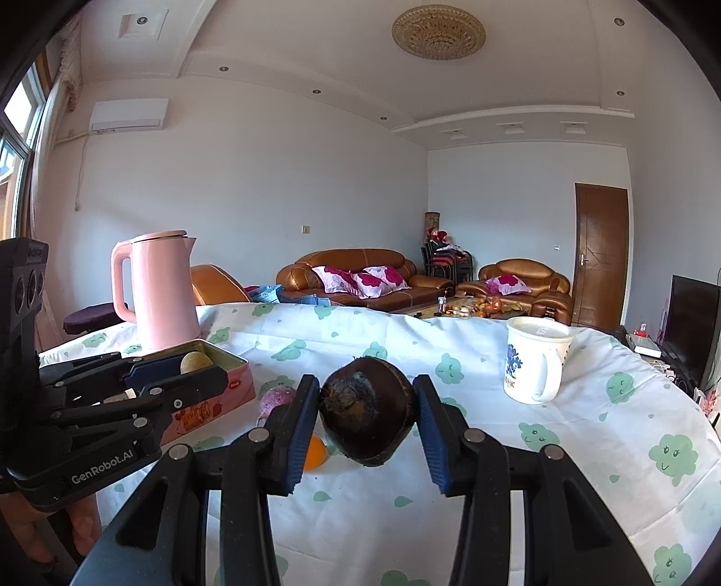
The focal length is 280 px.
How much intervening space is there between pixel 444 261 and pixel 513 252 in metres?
1.13

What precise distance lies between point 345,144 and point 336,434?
3.84m

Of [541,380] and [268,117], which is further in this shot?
[268,117]

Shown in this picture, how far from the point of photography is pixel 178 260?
1.396ft

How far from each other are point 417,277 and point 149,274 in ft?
11.56

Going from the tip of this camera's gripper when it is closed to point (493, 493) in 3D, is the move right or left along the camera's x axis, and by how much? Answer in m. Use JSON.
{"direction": "right", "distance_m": 0.031}

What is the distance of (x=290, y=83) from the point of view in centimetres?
228.0

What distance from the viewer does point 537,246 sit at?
346.9 cm

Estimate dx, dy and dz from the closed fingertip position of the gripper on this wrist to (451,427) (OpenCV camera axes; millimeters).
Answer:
(28, 2, -47)

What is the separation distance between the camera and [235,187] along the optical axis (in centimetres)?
236.6

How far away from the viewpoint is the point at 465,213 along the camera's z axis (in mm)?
4205

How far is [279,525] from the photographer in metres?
0.15

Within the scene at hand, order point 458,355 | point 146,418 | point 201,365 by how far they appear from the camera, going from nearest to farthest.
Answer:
point 146,418
point 201,365
point 458,355

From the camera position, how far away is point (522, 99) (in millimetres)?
2247

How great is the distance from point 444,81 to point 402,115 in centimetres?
103.9

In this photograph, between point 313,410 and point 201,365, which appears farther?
point 201,365

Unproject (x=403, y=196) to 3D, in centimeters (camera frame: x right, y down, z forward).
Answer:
(63.4, -182.5, 414.0)

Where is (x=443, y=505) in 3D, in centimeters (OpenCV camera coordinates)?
(6.1, 15.0, 16.8)

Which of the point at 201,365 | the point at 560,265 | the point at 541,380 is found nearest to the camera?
the point at 201,365

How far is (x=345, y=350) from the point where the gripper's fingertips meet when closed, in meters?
0.34

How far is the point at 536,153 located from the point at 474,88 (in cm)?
161.4

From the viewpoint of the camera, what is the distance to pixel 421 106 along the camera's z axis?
9.640 ft

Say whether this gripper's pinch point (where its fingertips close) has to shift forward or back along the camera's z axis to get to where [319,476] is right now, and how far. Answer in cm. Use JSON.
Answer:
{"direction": "forward", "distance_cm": 7.3}

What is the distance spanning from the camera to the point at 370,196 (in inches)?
144.67

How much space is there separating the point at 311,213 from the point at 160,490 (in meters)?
3.29

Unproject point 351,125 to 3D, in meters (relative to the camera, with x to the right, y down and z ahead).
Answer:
(-0.175, -2.542, 3.205)

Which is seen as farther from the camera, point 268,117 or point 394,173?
point 394,173
